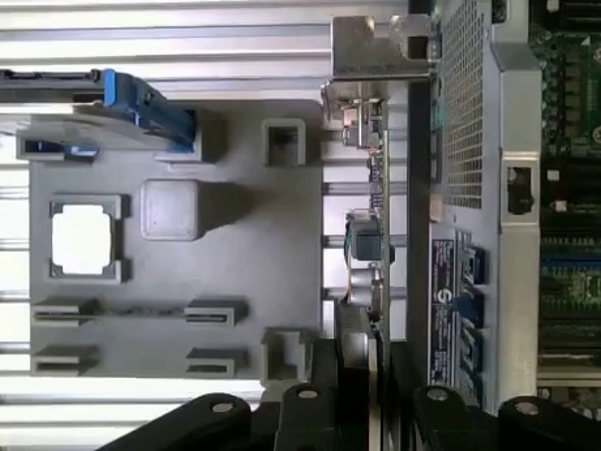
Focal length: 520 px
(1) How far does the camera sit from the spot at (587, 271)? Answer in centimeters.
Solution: Approx. 35.3 cm
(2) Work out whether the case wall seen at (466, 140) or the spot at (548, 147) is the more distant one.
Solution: The spot at (548, 147)
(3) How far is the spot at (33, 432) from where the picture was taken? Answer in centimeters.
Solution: Approx. 40.9 cm
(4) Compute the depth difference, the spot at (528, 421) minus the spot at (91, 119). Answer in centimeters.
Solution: Approx. -15.4 cm
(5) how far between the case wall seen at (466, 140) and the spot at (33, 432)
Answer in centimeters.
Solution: Approx. 38.5 cm
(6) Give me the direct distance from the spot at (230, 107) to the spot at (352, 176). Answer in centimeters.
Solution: Approx. 10.4 cm
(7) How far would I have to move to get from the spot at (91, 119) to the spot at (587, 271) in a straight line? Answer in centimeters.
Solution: Approx. 33.1 cm
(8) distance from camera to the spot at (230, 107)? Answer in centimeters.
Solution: Approx. 37.8 cm
